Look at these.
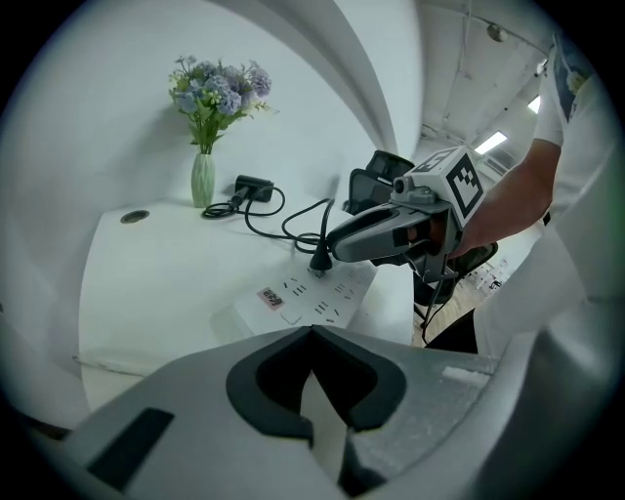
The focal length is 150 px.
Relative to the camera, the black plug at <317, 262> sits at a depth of 179 mm.
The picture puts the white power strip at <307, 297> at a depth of 150 mm.
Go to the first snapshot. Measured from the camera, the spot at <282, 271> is 217 mm away.
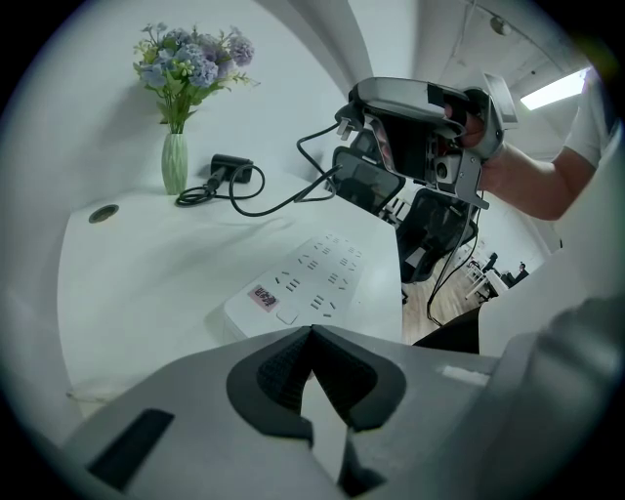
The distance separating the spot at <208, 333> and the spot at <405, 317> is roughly 1760 mm.
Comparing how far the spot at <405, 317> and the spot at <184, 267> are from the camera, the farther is the spot at <405, 317>.
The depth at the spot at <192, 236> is 181 mm.
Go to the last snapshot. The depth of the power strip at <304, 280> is 151 mm.
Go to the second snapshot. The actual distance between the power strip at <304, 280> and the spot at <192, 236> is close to 179 mm.
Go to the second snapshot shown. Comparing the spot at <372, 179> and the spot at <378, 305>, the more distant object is the spot at <372, 179>.
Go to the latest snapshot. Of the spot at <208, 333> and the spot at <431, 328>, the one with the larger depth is the spot at <431, 328>.
